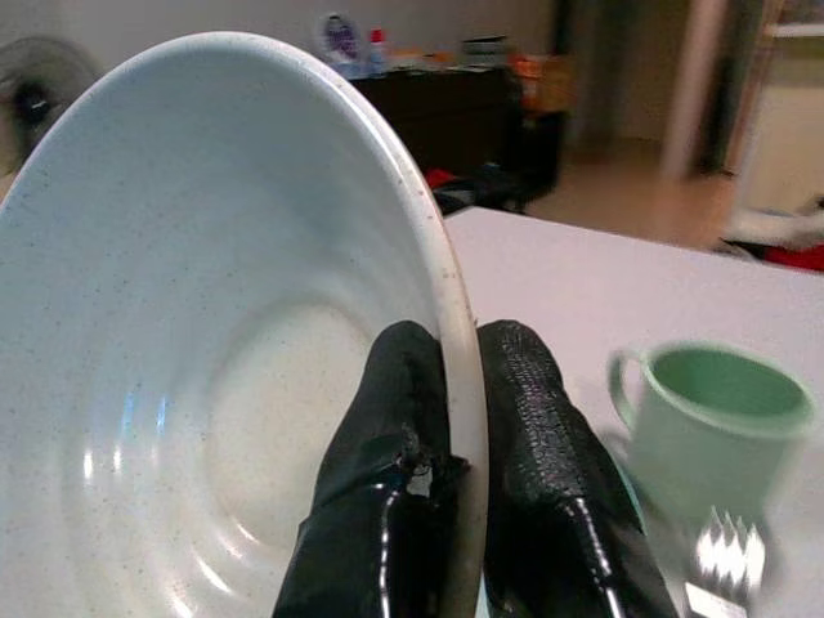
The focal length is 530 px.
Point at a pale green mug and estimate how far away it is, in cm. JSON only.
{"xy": [708, 444], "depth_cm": 26.2}
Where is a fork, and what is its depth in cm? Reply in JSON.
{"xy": [722, 586], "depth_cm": 25.6}
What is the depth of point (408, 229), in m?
0.073
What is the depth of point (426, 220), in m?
0.070
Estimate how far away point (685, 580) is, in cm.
26.5
